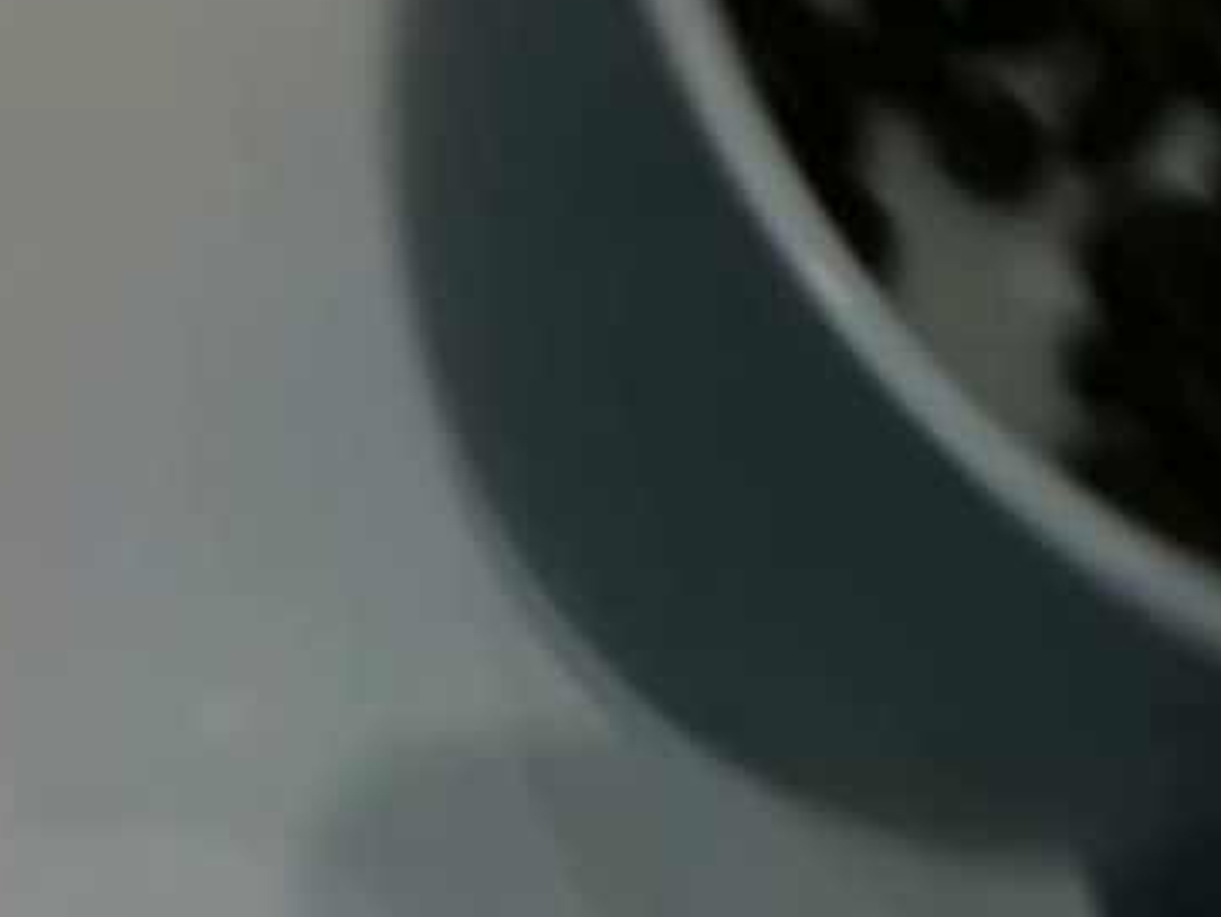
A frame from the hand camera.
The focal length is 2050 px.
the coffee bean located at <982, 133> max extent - 13 mm
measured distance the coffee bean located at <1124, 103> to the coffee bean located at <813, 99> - 29 mm
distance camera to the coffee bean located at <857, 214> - 182 mm
